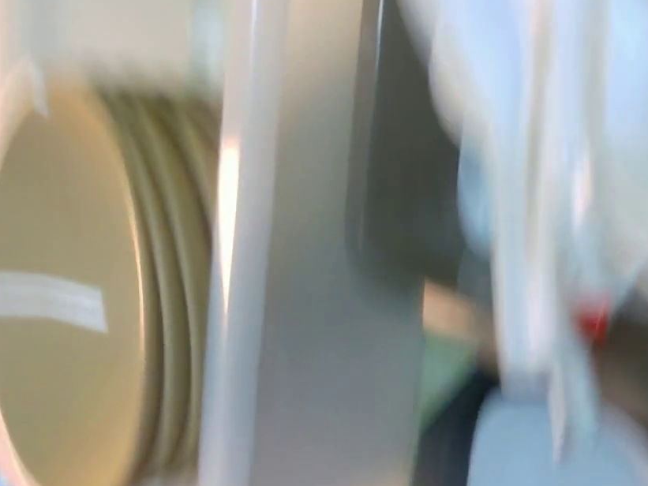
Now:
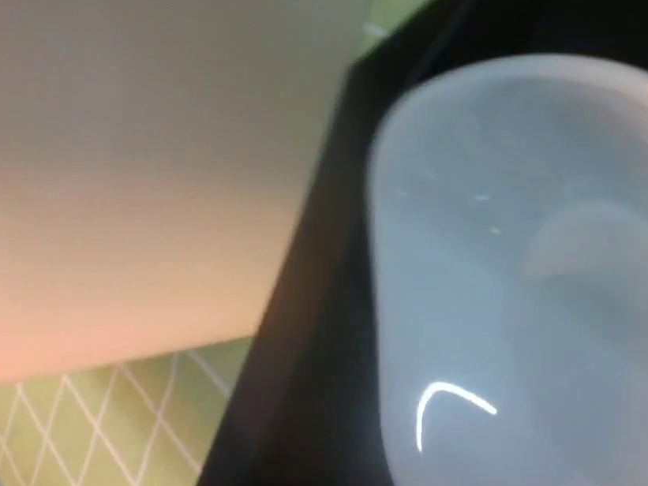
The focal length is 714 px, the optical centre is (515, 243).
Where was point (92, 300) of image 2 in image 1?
out of view
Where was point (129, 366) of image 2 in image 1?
out of view
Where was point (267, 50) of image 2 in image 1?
[374, 400]
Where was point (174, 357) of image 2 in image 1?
out of view
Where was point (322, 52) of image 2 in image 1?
[401, 384]
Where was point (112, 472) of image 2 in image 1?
out of view
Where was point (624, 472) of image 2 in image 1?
out of view
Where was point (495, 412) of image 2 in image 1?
out of view
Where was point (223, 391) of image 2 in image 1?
out of view
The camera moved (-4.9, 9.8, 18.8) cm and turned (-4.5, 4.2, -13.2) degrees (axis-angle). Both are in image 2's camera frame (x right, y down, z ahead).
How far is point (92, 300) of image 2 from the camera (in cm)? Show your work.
In image 1: out of view, so can't triangulate
Estimated depth ≈ 22.3 cm
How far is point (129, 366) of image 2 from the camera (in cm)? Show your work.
In image 1: out of view, so can't triangulate
Estimated depth ≈ 36.1 cm
